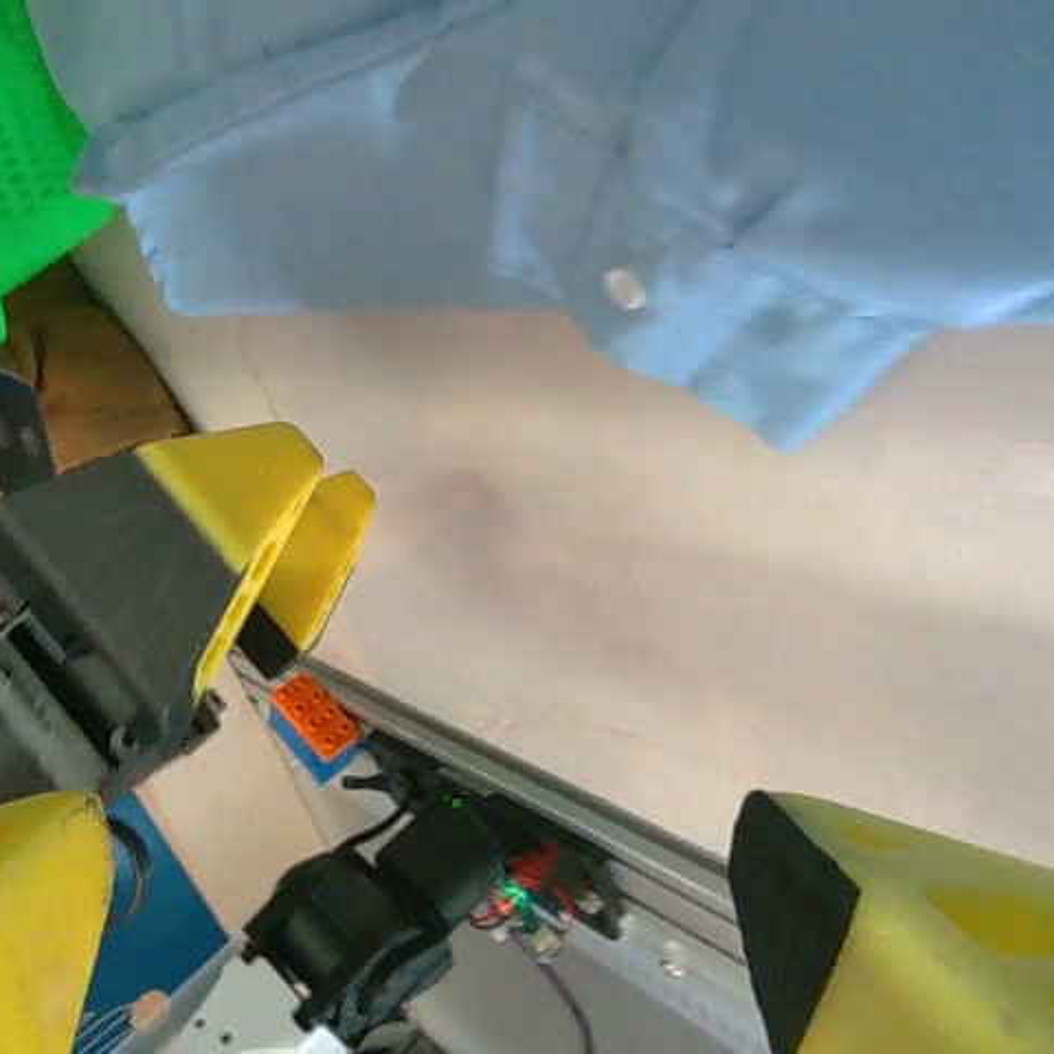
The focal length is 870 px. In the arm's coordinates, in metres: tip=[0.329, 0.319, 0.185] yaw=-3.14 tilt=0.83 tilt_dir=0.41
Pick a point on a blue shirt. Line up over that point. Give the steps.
Blue shirt: pixel (813, 154)
Going straight down, the gripper lands at: (949, 339)
Error right in the picture ≈ -0.036 m
Error up in the picture ≈ 0.026 m
Picture right, in the arm's axes = (cos(yaw), sin(yaw)) = (cos(-3.14), sin(-3.14)) = (-1.000, -0.002)
Picture up, in the arm's axes = (-sin(yaw), cos(yaw)) = (0.002, -1.000)
Move = error right × picture right + error up × picture up = -0.036 × (-1.000, -0.002) + 0.026 × (0.002, -1.000) = (0.036, -0.026) m
Goal = tip + move = (0.329, 0.319) + (0.036, -0.026) = (0.365, 0.293) m
Distance to move = √(0.036² + (-0.026)²) = 0.044 m
Already lined up (within 0.02 m)? 0.044 ≥ 0.02, so no
